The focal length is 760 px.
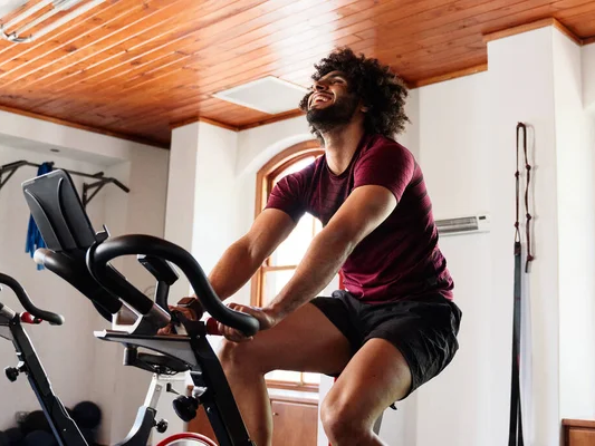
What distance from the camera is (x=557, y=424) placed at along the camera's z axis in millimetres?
3520

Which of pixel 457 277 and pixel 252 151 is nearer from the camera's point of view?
pixel 457 277

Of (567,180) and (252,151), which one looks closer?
(567,180)

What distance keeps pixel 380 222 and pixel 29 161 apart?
5.10m

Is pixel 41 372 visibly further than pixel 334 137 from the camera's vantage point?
Yes

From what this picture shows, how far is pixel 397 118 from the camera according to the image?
2.30 meters

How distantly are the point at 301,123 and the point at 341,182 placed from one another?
341 centimetres

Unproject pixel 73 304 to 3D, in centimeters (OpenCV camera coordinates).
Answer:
(-190, 69, 642)

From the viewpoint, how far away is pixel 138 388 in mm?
6244

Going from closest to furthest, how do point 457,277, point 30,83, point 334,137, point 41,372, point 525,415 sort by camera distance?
point 334,137 → point 41,372 → point 525,415 → point 457,277 → point 30,83

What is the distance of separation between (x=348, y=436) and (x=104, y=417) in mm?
5048

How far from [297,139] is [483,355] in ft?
7.34

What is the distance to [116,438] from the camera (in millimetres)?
6050

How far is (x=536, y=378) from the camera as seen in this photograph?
3638 mm

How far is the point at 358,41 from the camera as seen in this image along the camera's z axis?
14.1ft

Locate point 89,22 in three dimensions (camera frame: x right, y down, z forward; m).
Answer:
(-1.17, -1.13, 4.26)

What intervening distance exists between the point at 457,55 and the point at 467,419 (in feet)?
6.83

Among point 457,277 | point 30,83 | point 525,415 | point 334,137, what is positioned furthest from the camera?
point 30,83

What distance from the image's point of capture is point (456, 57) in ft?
14.5

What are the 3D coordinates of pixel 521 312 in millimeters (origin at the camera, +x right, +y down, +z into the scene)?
(1118, 448, 3750)

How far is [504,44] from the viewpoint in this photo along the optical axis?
158 inches

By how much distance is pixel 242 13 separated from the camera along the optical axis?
13.2 ft

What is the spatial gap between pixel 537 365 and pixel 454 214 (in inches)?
42.8
